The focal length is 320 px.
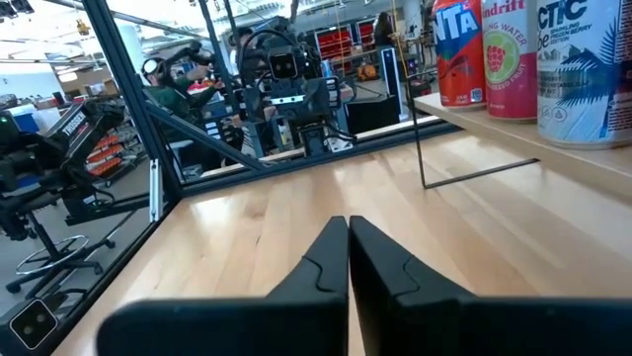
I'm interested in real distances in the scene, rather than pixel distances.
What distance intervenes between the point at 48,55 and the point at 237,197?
4690 millimetres

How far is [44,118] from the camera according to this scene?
12.859 ft

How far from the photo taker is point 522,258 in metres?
0.329

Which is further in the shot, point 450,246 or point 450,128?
point 450,128

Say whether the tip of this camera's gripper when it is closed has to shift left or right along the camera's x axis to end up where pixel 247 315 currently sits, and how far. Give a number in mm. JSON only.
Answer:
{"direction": "left", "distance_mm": 18}

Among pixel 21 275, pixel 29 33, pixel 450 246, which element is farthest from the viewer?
pixel 29 33

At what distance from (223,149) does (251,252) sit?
0.349 metres

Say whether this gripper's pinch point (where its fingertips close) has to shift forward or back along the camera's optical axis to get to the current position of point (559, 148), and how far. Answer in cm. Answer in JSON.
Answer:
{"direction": "forward", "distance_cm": 10.3}

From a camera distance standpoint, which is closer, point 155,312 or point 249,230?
point 155,312

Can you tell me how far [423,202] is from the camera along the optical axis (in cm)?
48.5

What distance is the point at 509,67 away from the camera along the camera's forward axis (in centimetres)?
25.7

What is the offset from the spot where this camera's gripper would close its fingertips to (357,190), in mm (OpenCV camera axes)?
(65, 3, 469)

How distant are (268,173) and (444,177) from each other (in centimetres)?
40.5

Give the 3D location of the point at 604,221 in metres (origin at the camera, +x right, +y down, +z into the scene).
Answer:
(0.319, 0.047, 0.351)

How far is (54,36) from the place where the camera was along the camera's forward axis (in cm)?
386.5

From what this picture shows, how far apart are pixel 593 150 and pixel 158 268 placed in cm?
52.8

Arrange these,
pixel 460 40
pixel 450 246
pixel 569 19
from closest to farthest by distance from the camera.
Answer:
pixel 569 19 < pixel 460 40 < pixel 450 246

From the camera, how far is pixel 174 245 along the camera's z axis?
54.7cm

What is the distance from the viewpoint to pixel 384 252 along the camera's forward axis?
0.078m

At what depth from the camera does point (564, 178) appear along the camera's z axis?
17.66 inches

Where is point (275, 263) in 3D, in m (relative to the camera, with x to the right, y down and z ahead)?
(-0.054, 0.113, 0.426)

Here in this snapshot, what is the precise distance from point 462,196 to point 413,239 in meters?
0.127

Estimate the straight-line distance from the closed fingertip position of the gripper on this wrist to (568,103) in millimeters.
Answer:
180

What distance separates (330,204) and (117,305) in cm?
34.1

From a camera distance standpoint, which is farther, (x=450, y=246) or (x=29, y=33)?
(x=29, y=33)

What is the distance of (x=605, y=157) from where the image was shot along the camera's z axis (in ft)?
0.604

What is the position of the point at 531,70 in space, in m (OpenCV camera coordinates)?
(0.168, -0.084, 0.247)
